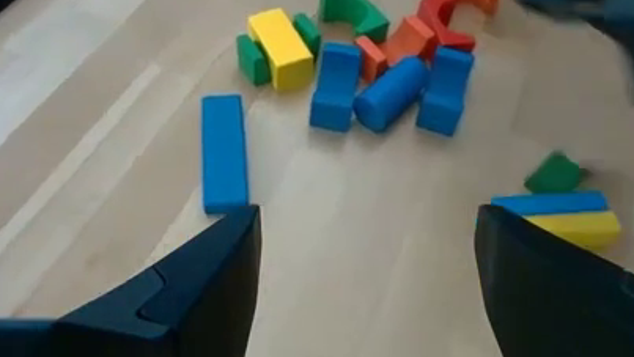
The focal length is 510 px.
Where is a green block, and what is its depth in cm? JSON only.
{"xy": [345, 5], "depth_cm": 43.2}
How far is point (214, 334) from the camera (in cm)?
7.3
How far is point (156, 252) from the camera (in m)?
0.318
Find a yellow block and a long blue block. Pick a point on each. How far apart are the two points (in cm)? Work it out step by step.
Yellow block: pixel (268, 25), depth: about 39.8 cm
Long blue block: pixel (224, 128), depth: about 35.7 cm
Offset across the image: about 8.6 cm
Depth offset = 39.8 - 35.7 = 4.1 cm
Distance = sqrt(offset across the image^2 + depth offset^2) = sqrt(8.6^2 + 4.1^2) = 9.5 cm
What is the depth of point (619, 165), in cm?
37.5
